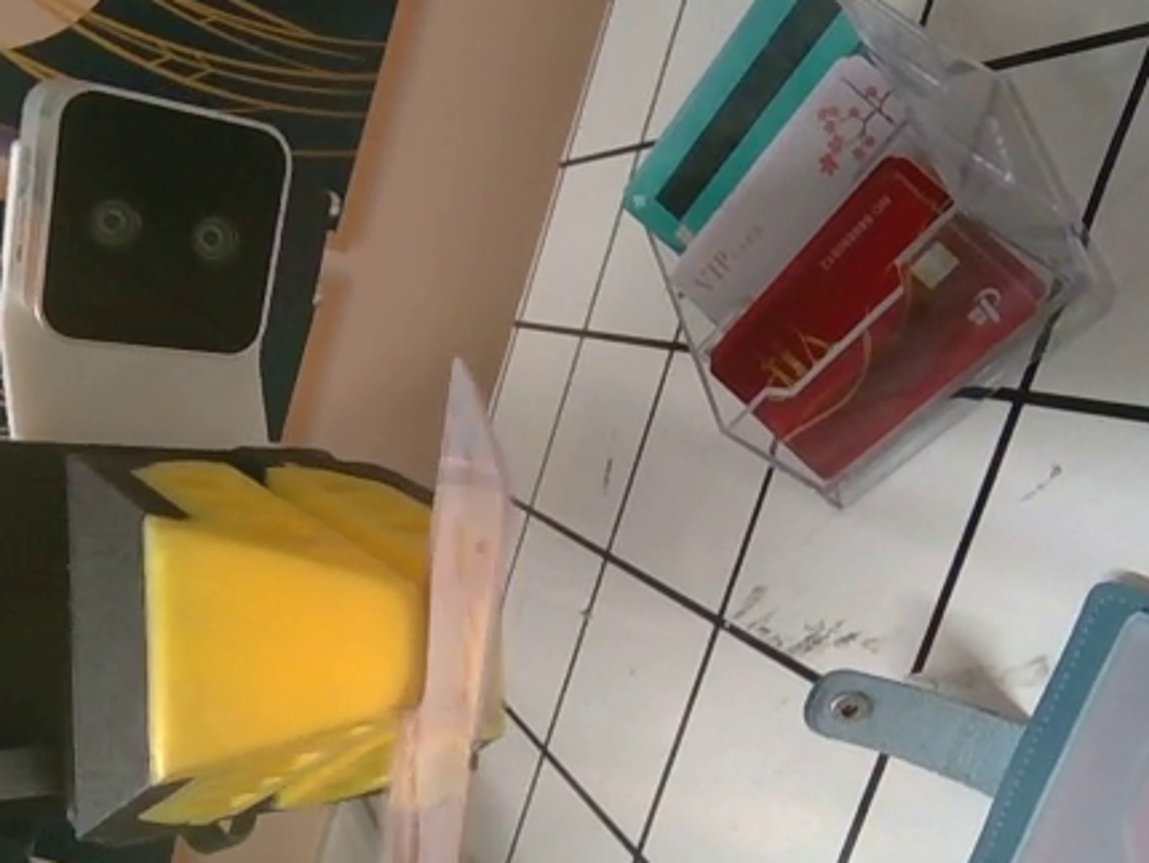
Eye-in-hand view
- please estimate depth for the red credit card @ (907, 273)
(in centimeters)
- 29.3cm
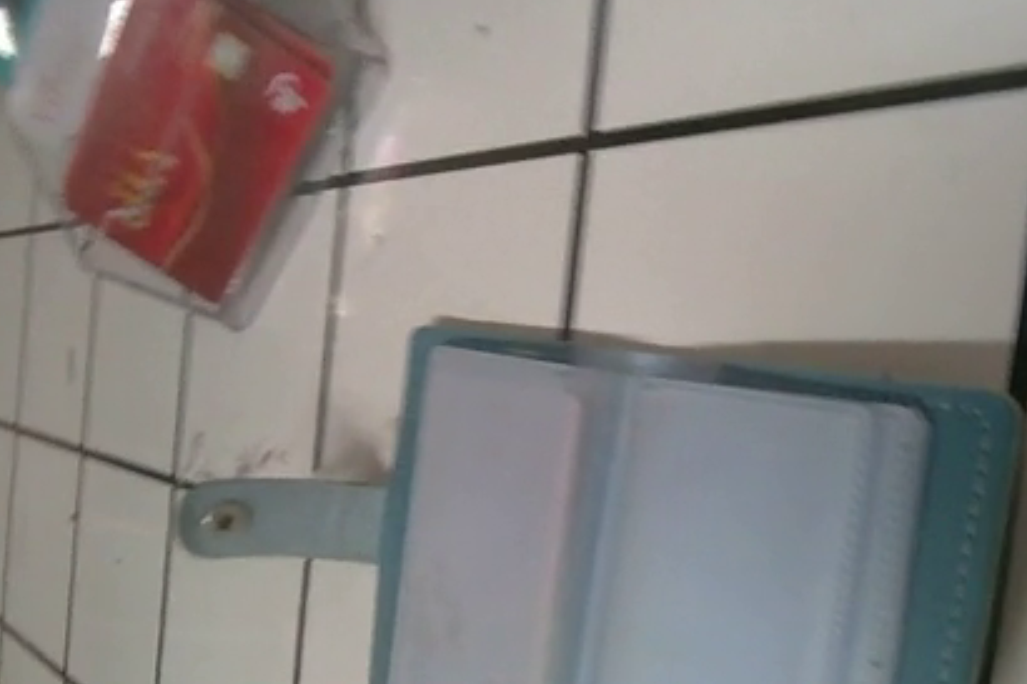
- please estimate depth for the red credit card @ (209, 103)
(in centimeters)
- 27.2cm
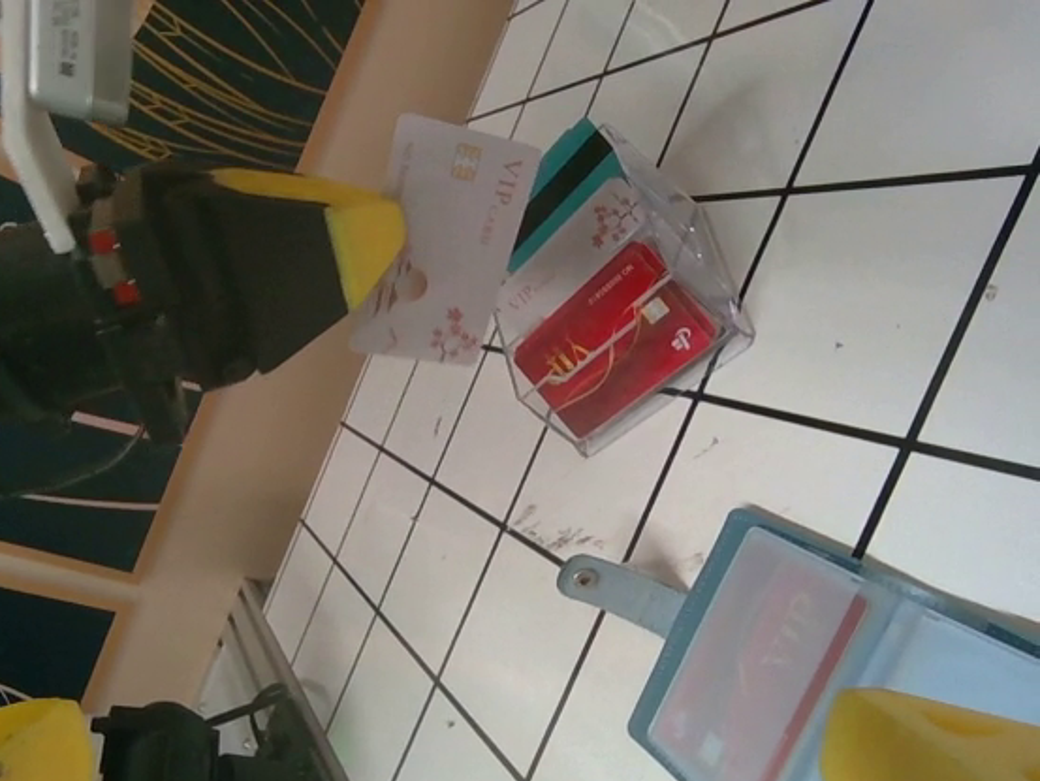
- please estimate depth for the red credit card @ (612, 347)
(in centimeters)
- 34.9cm
